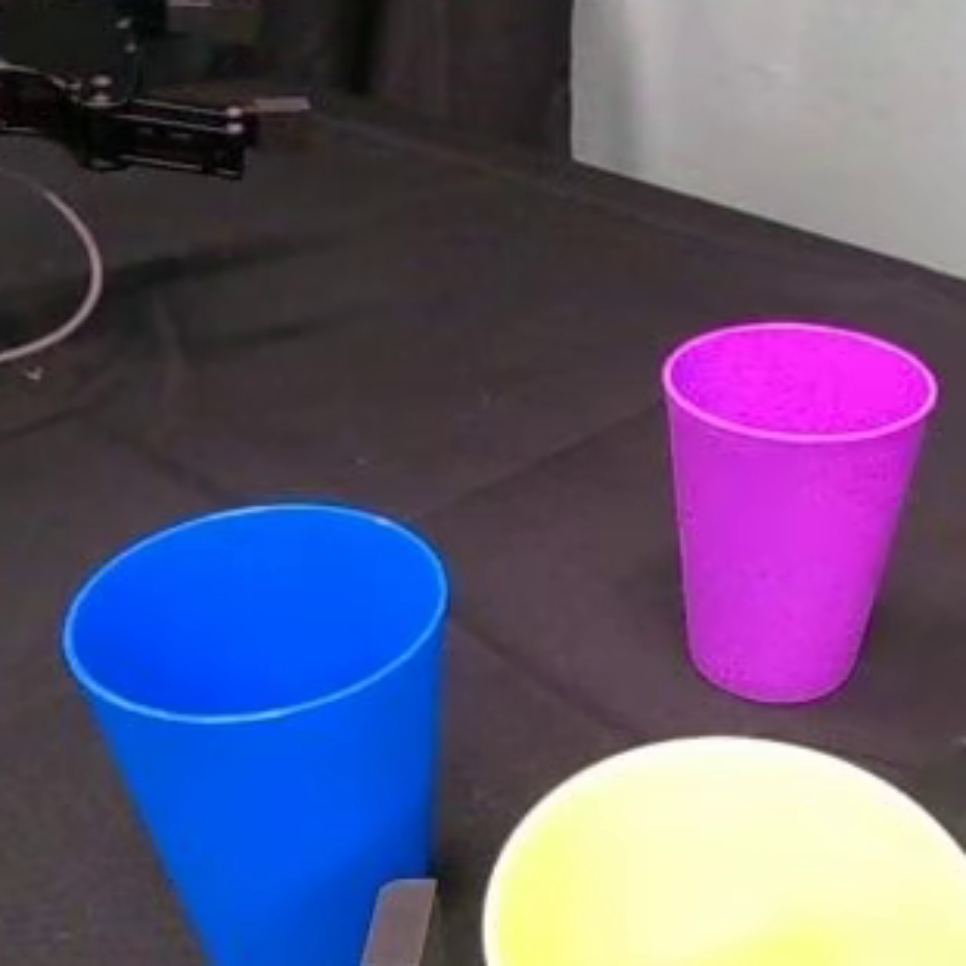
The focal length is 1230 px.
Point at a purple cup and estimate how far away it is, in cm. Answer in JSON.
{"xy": [768, 467], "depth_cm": 26.3}
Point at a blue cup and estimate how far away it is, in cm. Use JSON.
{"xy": [250, 653], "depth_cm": 24.5}
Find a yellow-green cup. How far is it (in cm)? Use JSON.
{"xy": [740, 942], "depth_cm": 18.9}
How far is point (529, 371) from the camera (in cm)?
47.7
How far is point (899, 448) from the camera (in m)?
0.268
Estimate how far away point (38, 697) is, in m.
0.310
